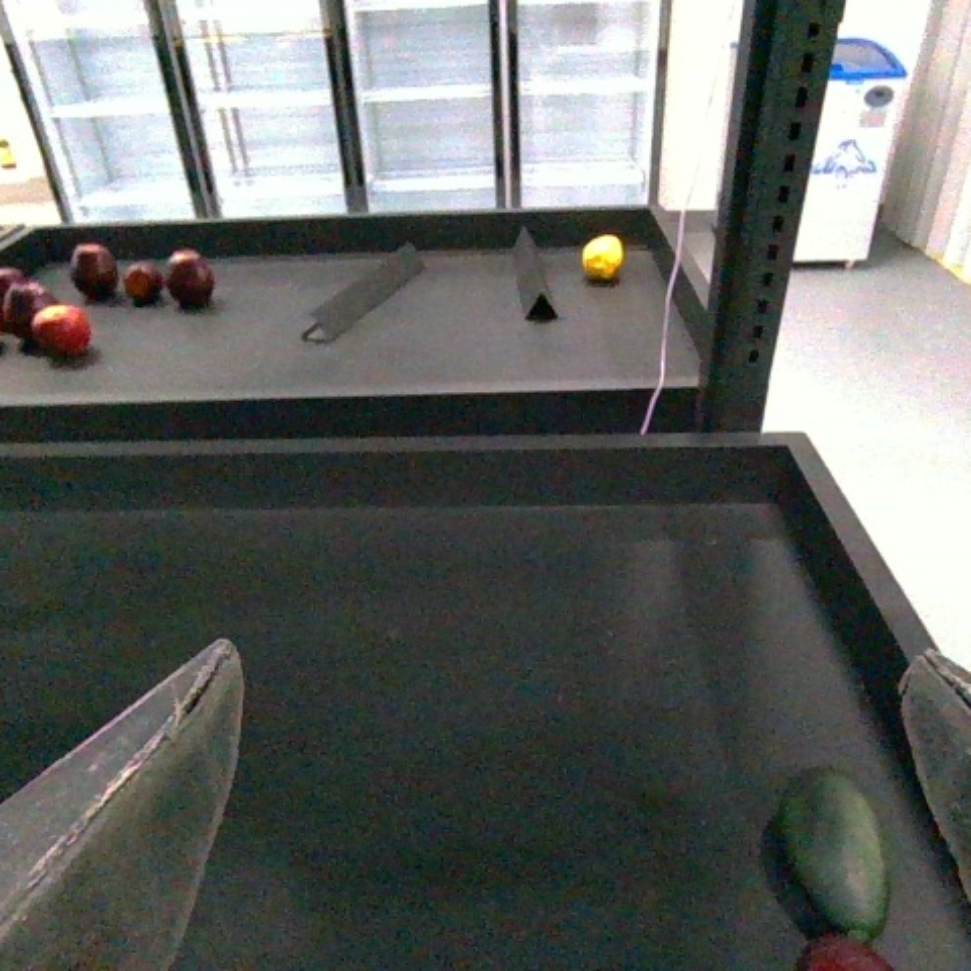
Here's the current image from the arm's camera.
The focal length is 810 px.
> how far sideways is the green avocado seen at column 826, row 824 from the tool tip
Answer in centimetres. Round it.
right by 18 cm
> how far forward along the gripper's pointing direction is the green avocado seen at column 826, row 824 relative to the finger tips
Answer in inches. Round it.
9 in
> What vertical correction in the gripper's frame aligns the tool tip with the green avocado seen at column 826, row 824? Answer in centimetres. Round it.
down by 33 cm
